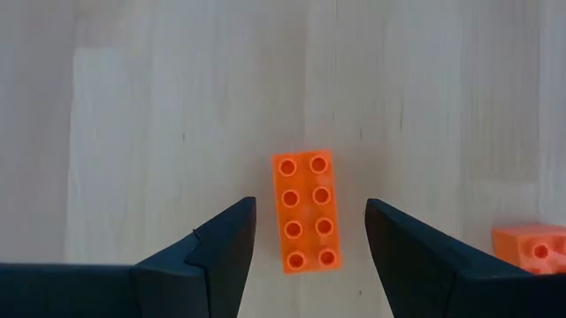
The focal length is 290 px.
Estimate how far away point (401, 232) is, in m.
0.077
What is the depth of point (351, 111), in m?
0.171
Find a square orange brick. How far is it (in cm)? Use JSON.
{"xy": [532, 247], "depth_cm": 15.0}
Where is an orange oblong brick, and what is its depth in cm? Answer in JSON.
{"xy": [307, 209], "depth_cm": 15.1}
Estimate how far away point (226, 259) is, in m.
0.071
